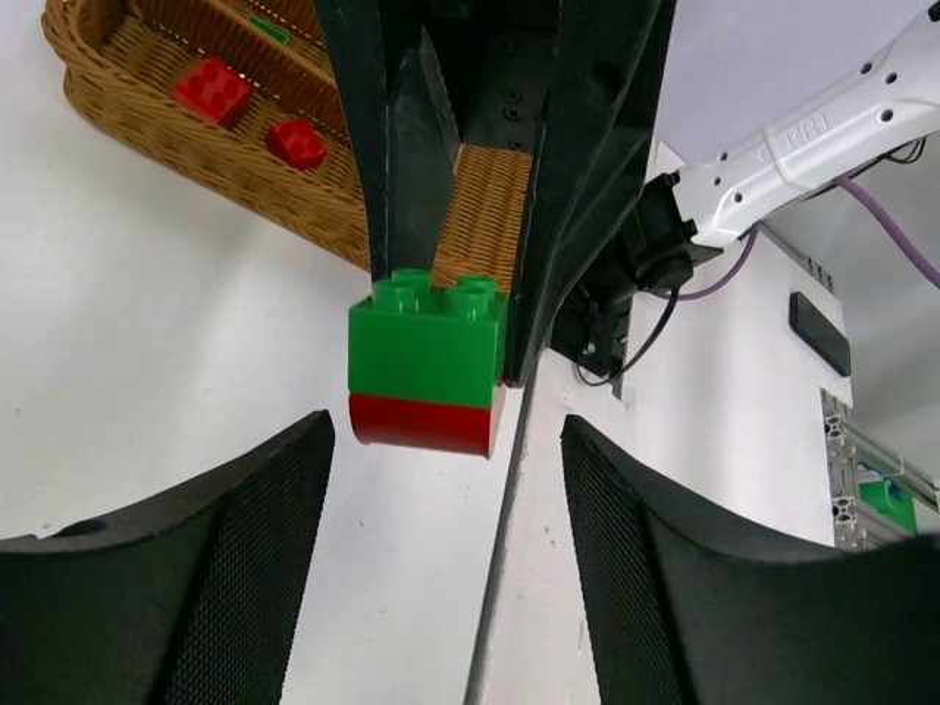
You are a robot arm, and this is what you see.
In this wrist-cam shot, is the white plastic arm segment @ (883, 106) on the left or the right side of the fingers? right
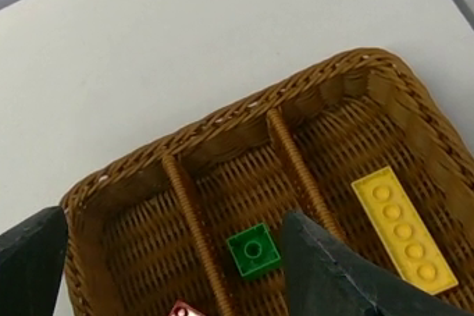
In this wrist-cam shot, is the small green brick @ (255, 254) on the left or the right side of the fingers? right
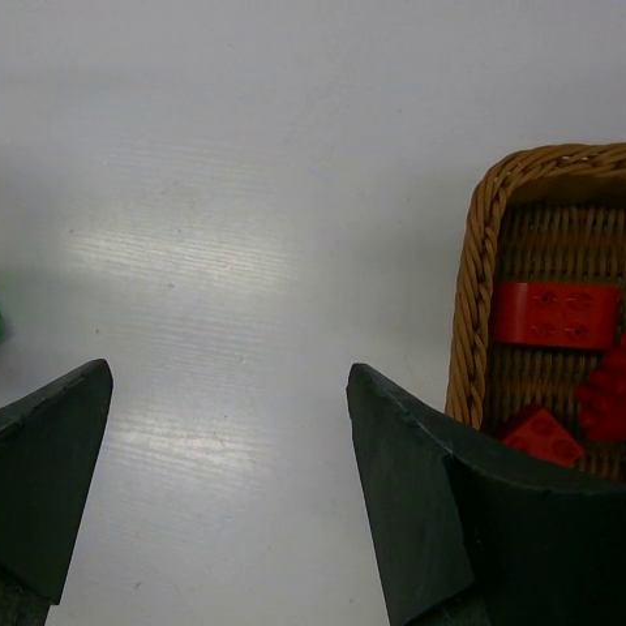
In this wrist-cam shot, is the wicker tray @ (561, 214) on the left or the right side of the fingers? right
